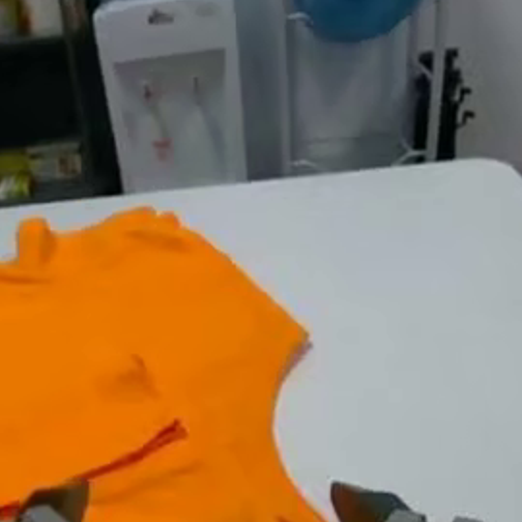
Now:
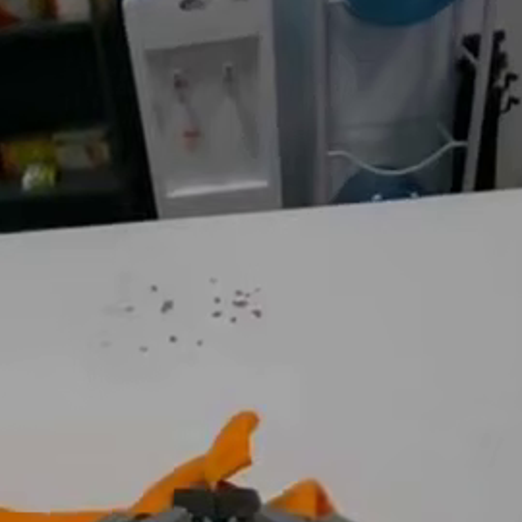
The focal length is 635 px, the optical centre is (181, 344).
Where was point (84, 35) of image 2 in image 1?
[57, 50]
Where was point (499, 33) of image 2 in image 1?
[452, 51]
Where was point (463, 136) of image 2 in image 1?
[421, 146]
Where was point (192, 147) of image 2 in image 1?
[162, 157]
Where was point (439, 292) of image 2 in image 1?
[375, 243]
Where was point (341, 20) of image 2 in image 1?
[302, 35]
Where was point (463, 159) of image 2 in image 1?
hidden
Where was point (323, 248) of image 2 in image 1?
[271, 212]
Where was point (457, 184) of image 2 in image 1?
hidden
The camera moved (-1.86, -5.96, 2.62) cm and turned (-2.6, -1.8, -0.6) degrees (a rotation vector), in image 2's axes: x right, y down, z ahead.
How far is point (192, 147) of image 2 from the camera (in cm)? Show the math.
In image 1: (162, 157)
Lens distortion: small
Without the rotation = (162, 157) rotated by (2.6, 1.8, 0.6) degrees = (184, 125)
Parallax in y = 125 - 147 = -22 px
Pixels from centre = 125 - 344 = -219 px
Depth = (focal length * move down - pixels from centre * move ahead) / parallax = (635 * (-5.96) - (-219) * 2.62) / (-22) = (-3784.6 - (-573.78)) / (-22) = -3210.82 / (-22) = 145.9 cm
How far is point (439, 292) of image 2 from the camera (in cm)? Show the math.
In image 1: (375, 243)
Lens distortion: small
Without the rotation = (375, 243) rotated by (2.6, 1.8, 0.6) degrees = (400, 214)
Parallax in y = 214 - 292 = -78 px
Pixels from centre = 214 - 344 = -130 px
Depth = (focal length * move down - pixels from centre * move ahead) / parallax = (635 * (-5.96) - (-130) * 2.62) / (-78) = (-3784.6 - (-340.6)) / (-78) = -3444 / (-78) = 44.2 cm
